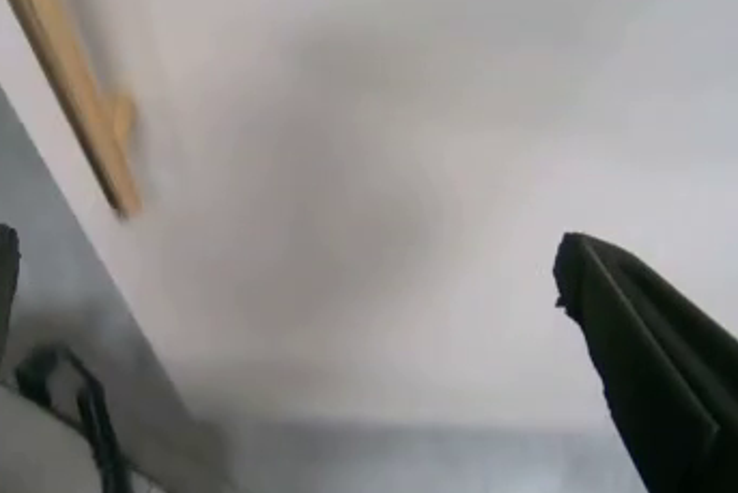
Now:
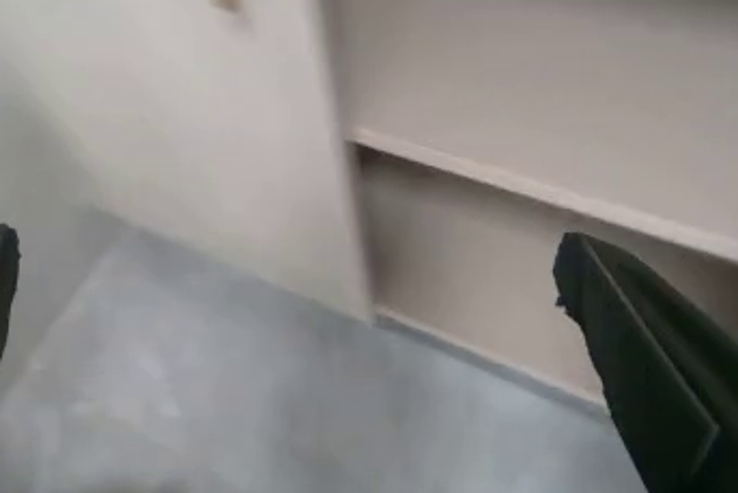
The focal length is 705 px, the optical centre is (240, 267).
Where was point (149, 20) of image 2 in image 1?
out of view
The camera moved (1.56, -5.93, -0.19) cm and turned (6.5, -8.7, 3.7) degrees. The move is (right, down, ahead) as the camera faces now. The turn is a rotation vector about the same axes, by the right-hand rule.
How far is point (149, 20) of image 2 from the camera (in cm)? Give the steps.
Match in image 1: out of view, so can't triangulate
Depth ≈ 53.5 cm
